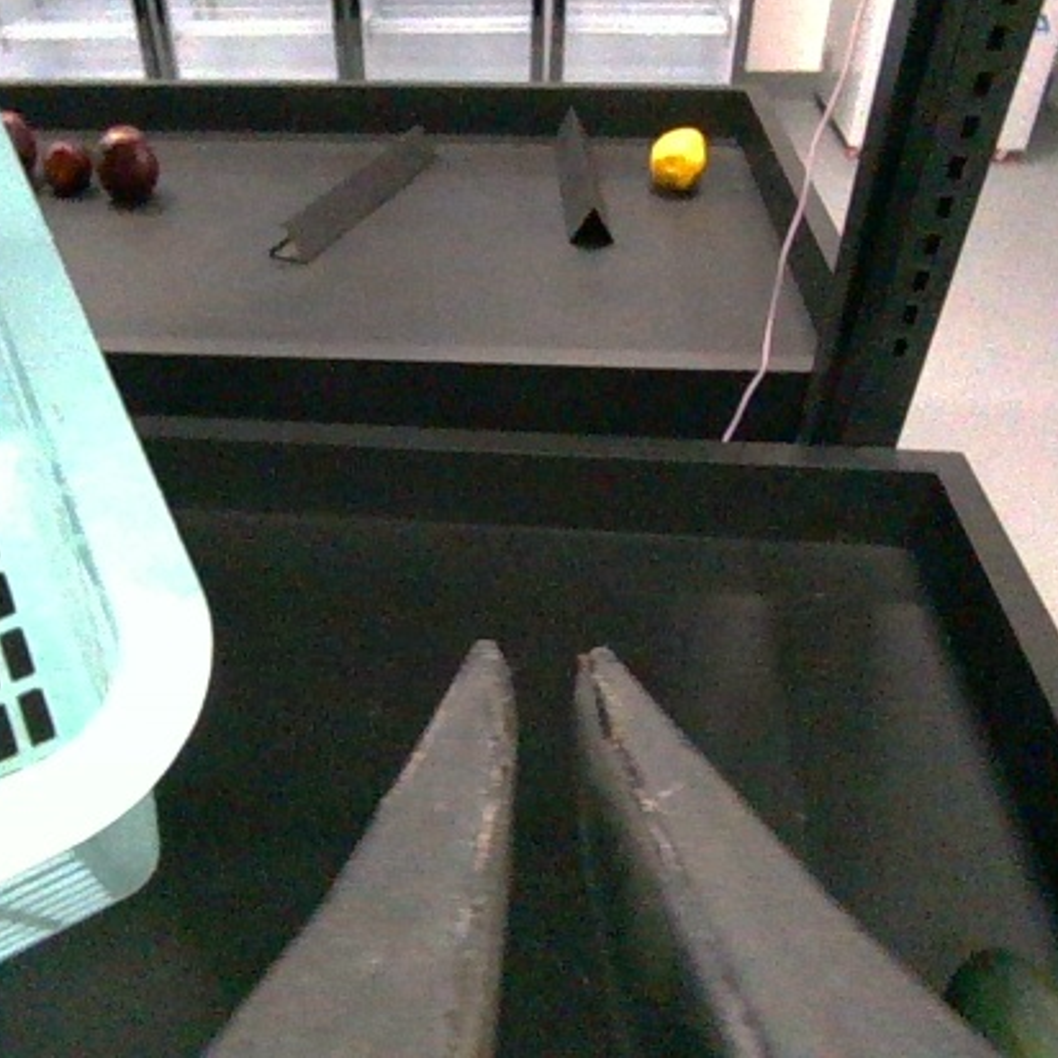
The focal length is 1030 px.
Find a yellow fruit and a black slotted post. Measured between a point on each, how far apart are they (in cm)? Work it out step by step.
Yellow fruit: pixel (679, 157), depth ≈ 123.0 cm
Black slotted post: pixel (943, 111), depth ≈ 59.5 cm
Offset in the image plane ≈ 15.7 cm
Depth offset = 123.0 − 59.5 = 63.5 cm
Total distance = √(offset in the image plane² + depth offset²) = √(15.7² + 63.5²) = 65.4 cm
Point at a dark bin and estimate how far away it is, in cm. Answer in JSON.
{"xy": [969, 599], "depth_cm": 64.6}
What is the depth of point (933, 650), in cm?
66.5
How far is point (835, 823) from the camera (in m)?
0.56
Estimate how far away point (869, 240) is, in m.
0.68
